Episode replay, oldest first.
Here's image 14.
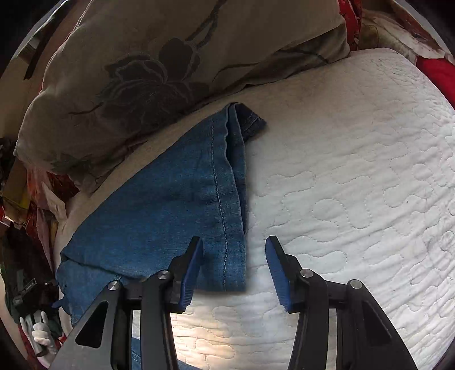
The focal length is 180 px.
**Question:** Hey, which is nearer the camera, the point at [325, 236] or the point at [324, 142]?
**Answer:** point at [325, 236]

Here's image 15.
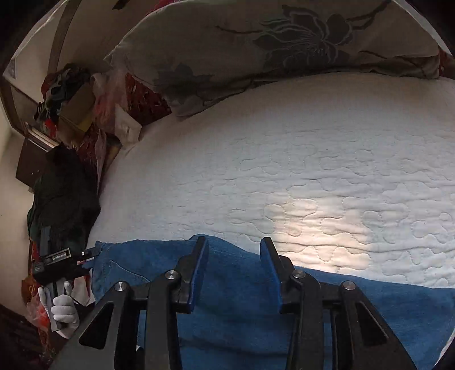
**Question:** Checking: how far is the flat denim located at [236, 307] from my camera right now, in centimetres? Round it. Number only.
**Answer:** 13

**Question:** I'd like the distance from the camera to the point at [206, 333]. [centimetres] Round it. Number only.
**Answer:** 13

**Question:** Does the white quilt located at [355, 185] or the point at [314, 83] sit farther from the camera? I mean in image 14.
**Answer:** point at [314, 83]

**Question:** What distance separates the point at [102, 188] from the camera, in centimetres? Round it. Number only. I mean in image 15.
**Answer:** 60

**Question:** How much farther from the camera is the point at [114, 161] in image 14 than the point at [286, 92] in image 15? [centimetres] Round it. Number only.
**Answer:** 5

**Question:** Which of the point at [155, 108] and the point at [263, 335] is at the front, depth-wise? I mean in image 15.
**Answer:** point at [263, 335]

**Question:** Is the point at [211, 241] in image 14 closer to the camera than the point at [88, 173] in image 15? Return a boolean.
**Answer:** True

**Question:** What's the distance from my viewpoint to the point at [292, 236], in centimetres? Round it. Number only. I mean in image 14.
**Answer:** 11

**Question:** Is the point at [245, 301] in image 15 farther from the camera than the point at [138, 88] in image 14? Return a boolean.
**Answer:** False

